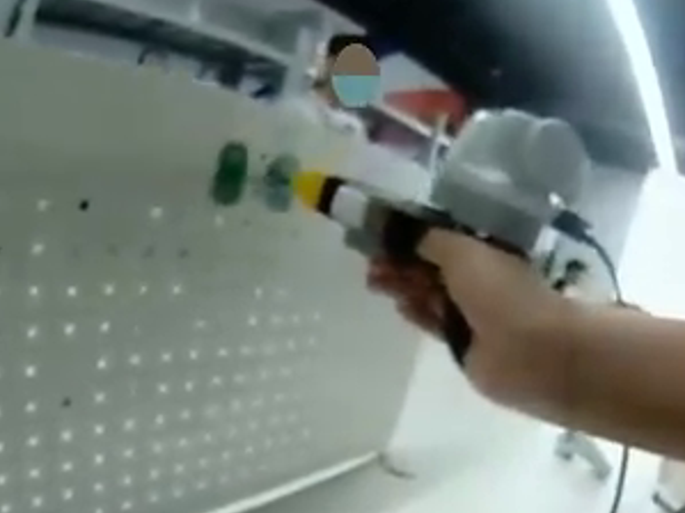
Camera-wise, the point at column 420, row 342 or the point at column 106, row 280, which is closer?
The point at column 106, row 280
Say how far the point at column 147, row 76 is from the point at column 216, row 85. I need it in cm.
5.1 cm
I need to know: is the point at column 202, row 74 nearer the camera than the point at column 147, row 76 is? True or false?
False
